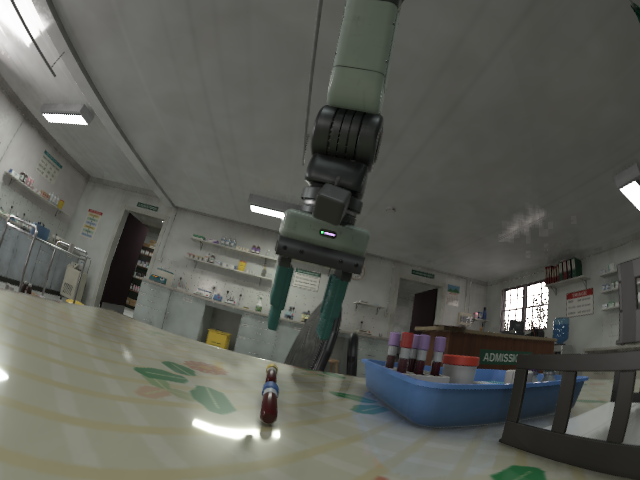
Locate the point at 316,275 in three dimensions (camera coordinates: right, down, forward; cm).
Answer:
(-5.8, 59.1, 463.1)

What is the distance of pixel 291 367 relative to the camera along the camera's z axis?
1.495 feet

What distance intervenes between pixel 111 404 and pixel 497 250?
173.72 inches

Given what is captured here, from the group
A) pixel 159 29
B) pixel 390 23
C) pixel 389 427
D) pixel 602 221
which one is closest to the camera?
pixel 389 427

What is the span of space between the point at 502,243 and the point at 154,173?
5.012 metres

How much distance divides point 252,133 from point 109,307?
4582 millimetres

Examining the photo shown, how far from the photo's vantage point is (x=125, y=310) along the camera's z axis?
5.758 metres

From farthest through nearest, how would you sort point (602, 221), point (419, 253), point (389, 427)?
point (419, 253), point (602, 221), point (389, 427)

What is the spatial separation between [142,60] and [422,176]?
2.619 m

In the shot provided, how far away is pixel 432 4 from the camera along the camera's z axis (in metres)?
0.963

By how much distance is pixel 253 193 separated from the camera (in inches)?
139.00

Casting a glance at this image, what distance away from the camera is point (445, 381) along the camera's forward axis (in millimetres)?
295

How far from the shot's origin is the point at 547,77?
106.9 centimetres

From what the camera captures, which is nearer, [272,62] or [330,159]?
[330,159]

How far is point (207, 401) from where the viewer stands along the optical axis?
0.174m

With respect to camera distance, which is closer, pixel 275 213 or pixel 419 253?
pixel 275 213

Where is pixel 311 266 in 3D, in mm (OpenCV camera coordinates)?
(-142, 444, 4668)

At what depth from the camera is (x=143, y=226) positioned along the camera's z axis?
16.962ft

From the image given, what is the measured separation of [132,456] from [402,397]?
23.6cm

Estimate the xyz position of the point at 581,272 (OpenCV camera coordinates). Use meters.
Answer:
(3.816, 0.474, 2.792)

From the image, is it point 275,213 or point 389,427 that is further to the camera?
point 275,213

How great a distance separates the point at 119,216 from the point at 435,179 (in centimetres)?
522.8

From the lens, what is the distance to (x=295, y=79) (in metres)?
1.676
